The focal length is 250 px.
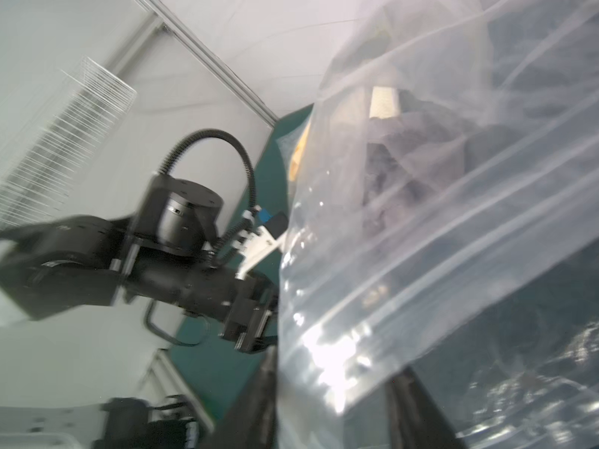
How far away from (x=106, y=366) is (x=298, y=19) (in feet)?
2.860

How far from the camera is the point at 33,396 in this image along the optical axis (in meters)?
0.567

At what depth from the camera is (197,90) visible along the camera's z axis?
0.757 meters

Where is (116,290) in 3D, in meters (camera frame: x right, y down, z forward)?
(-0.182, 0.062, 0.270)

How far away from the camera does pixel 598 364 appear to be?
0.170 metres

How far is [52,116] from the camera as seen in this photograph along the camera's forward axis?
56.4 centimetres

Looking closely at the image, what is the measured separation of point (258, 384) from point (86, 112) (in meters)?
0.748

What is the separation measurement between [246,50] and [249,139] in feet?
0.786

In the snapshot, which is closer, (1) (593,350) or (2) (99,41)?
(1) (593,350)

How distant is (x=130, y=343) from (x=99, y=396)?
11.4cm

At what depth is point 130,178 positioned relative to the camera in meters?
0.663

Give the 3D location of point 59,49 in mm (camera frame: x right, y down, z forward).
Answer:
(-503, -346, 576)

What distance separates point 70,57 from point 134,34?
0.151 metres

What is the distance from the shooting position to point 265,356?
0.082 meters

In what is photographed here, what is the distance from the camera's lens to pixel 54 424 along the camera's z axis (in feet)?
1.088

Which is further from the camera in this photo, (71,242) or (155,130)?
(155,130)

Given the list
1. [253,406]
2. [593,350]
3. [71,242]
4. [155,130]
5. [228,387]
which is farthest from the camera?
[155,130]

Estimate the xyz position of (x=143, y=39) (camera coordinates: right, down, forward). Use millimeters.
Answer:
(-386, -434, 664)

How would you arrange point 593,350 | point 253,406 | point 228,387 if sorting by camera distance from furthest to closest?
point 228,387, point 593,350, point 253,406

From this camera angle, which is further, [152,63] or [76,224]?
[152,63]

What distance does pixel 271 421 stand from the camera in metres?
0.066

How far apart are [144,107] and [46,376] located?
0.600 metres

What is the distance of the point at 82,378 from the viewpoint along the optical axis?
61.0cm
